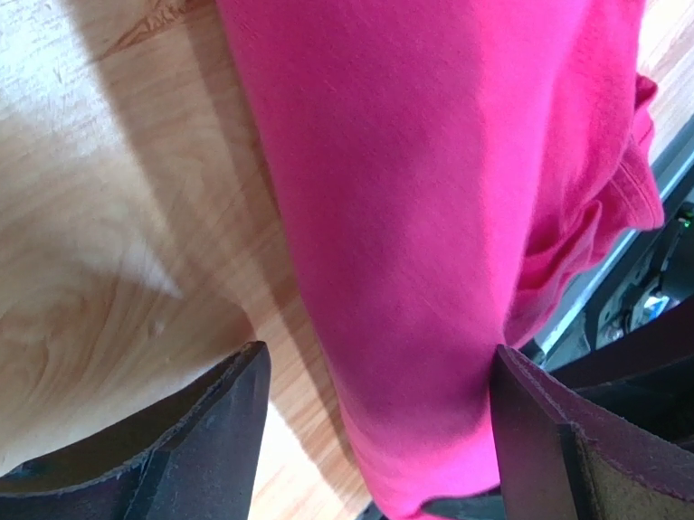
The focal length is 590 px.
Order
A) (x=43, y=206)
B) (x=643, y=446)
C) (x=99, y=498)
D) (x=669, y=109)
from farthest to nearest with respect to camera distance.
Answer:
(x=669, y=109) > (x=43, y=206) > (x=643, y=446) > (x=99, y=498)

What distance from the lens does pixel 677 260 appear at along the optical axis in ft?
1.217

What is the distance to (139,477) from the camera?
0.072 m

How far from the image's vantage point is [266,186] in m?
0.140

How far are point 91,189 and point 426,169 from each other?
0.063 meters

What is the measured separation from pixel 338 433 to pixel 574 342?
0.206 meters

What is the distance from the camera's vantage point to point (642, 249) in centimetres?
36.0

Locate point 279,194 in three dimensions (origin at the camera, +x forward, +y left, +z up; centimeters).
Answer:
(13.0, 1.5, 1.4)

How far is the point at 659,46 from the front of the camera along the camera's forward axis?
0.280 m

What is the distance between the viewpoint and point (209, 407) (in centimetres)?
10.1

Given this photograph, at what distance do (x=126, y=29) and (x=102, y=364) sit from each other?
2.63 inches

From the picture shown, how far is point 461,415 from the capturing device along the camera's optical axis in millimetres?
153

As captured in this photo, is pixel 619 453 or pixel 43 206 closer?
pixel 619 453

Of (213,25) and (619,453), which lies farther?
(213,25)

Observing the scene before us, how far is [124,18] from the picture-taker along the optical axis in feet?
0.342

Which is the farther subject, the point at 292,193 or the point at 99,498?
the point at 292,193

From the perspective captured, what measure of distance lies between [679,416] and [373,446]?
111 millimetres

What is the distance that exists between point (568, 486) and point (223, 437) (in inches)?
2.31

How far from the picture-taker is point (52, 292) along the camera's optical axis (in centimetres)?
11.3

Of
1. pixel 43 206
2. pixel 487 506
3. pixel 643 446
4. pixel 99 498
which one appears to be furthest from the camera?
pixel 487 506

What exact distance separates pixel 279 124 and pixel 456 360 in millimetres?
70

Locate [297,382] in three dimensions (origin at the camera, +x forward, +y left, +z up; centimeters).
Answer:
(17.6, 1.5, -3.7)

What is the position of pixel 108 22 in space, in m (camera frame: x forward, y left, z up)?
(0.103, 0.040, 0.040)
